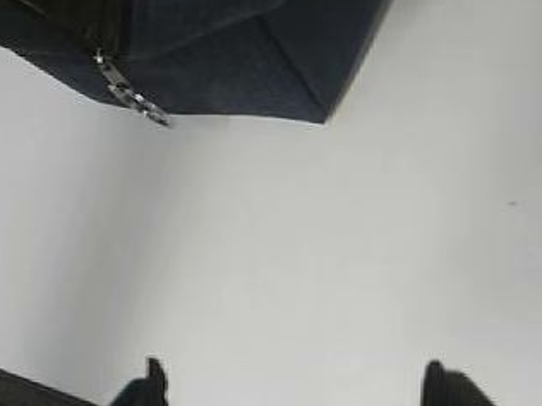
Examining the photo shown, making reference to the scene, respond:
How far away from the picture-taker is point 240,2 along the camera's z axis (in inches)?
9.98

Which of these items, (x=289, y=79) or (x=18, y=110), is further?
(x=18, y=110)

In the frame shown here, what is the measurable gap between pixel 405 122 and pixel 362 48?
0.125 feet

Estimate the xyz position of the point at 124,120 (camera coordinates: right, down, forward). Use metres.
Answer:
(-0.071, -0.040, 0.416)

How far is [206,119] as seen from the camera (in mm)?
403

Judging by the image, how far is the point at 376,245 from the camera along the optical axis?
1.206 feet

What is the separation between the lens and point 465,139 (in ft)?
1.192

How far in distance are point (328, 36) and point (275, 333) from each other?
5.17 inches

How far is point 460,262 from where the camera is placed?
0.355 m

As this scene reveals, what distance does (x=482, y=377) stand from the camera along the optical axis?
1.130ft

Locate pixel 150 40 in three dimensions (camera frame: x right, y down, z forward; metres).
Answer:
(-0.037, -0.050, 0.266)

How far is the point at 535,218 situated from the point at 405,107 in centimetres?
7.5

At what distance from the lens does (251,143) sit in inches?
15.51

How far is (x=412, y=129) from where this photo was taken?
37.1 cm

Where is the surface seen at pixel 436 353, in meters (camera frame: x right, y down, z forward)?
(0.070, 0.064, 0.352)

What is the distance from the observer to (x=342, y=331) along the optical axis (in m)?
0.366

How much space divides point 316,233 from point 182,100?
0.272 ft

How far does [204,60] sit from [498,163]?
0.431 ft

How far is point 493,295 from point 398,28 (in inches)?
4.99
